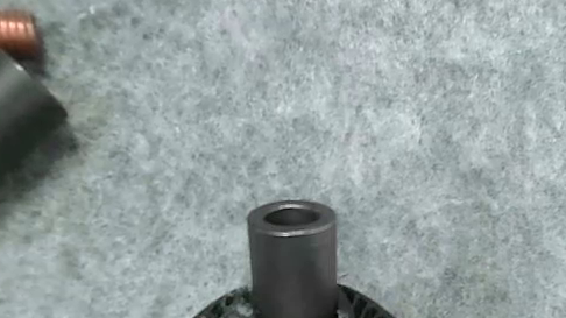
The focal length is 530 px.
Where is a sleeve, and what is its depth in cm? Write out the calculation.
Location: (294, 290)
Edges: (252, 290), (336, 286)
Size in pixels = sqrt((336 - 252)**2 + (290 - 286)**2) = 84 px
Real size ~ 1.8 cm
Distance = focal length * real size / size in pixels = 530 * 1.8 / 84 = 11.4 cm
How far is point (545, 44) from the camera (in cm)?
16.7
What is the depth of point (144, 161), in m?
0.122
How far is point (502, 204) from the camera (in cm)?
16.1
